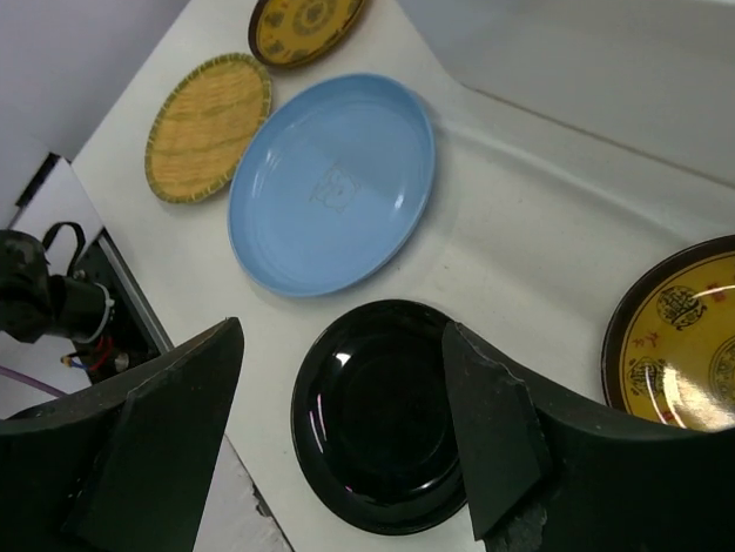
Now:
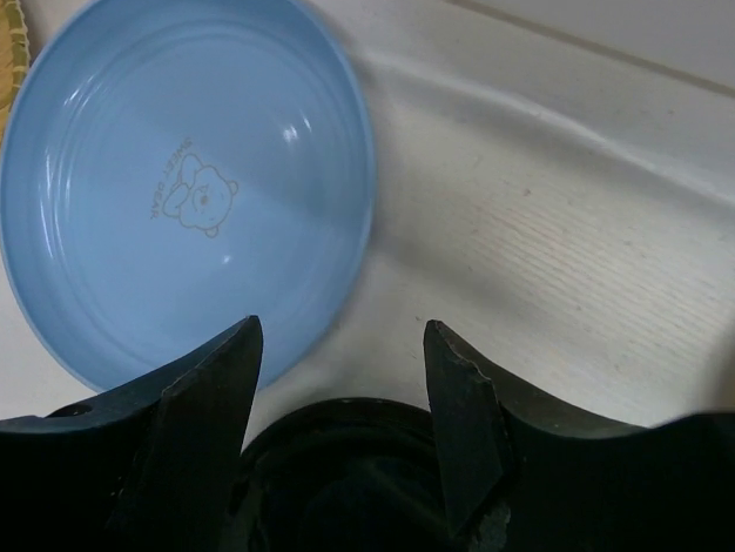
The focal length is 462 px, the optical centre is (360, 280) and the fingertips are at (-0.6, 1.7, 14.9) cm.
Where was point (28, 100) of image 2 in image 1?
[263, 132]
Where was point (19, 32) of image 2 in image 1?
[266, 101]
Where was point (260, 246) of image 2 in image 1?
[363, 219]
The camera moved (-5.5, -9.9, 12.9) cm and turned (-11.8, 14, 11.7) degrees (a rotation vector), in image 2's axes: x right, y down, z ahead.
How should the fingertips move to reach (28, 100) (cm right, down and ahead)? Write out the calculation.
In image 1: (263, 132)
Lens distortion: small
Without the rotation = (263, 132) rotated by (11.8, -14, -11.7) degrees = (74, 38)
Parallax in y = 38 - 100 = -62 px
Pixels from centre = 38 - 280 = -242 px
Depth = (focal length · move down - pixels from centre · move ahead) / parallax = (462 · (-9.9) - (-242) · 12.9) / (-62) = (-4573.8 - (-3121.8)) / (-62) = -1452 / (-62) = 23.4 cm
Right of the camera ≈ -17.1 cm
Down from the camera ≈ -9.3 cm
From the fingertips = (right, down, depth) - fingertips = (-17.1, -9.3, 23.4) - (-0.6, 1.7, 14.9) = (-16.5, -11.0, 8.5) cm
If I closed now, would that point be between the fingertips? no
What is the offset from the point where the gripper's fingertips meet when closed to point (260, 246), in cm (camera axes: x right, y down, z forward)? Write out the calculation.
In image 1: (363, 219)
Lens distortion: small
Without the rotation = (363, 219) rotated by (11.8, -14, -11.7) degrees = (221, 127)
Parallax in y = 127 - 246 = -119 px
Pixels from centre = 127 - 280 = -153 px
Depth = (focal length · move down - pixels from centre · move ahead) / parallax = (462 · (-9.9) - (-153) · 12.9) / (-119) = (-4573.8 - (-1973.7)) / (-119) = -2600.1 / (-119) = 21.8 cm
Right of the camera = (x - centre x) · depth / focal length = (260 - 360) · 21.8 / 462 = -4.7 cm
Down from the camera = (y - centre y) · depth / focal length = (246 - 280) · 21.8 / 462 = -1.6 cm
From the fingertips = (right, down, depth) - fingertips = (-4.7, -1.6, 21.8) - (-0.6, 1.7, 14.9) = (-4.1, -3.3, 6.9) cm
If I closed now, would that point be between the fingertips? no
